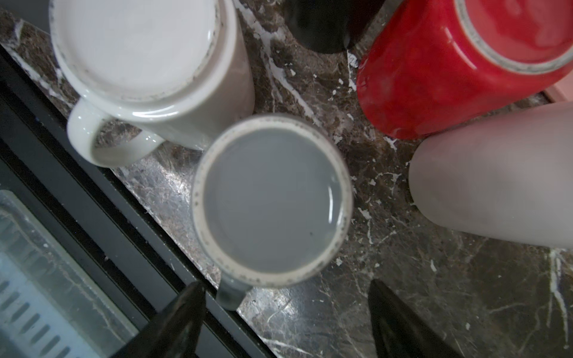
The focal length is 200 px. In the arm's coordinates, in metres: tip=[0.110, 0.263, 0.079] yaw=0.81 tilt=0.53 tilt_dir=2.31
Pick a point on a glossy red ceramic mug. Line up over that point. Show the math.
Glossy red ceramic mug: pixel (458, 57)
Spot straight below the gripper: (283, 249)
Gap right in the image ≈ 0.077 m
Gap up in the image ≈ 0.102 m
Image right, in the arm's axes = (cos(yaw), sin(yaw)) = (cos(0.81), sin(0.81)) = (0.689, 0.724)
Image up, in the arm's axes = (-sin(yaw), cos(yaw)) = (-0.724, 0.689)
Move = gap right × image right + gap up × image up = 0.077 × (0.689, 0.724) + 0.102 × (-0.724, 0.689) = (-0.021, 0.126) m
Target = tip + move = (0.110, 0.263) + (-0.021, 0.126) = (0.089, 0.389) m
Length of the move = √((-0.021)² + 0.126²) = 0.128 m
Lined up already (within 0.02 m)? 0.128 ≥ 0.02, so no
